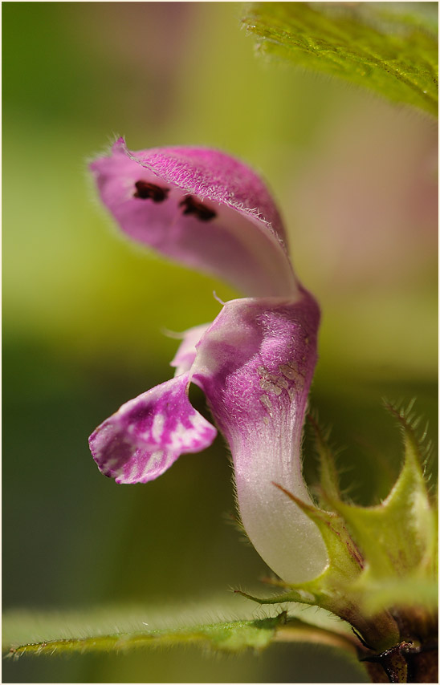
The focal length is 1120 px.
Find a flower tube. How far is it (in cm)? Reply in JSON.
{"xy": [228, 347], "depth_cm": 5.5}
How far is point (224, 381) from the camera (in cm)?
5.5
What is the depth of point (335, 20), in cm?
5.1
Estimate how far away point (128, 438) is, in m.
0.05
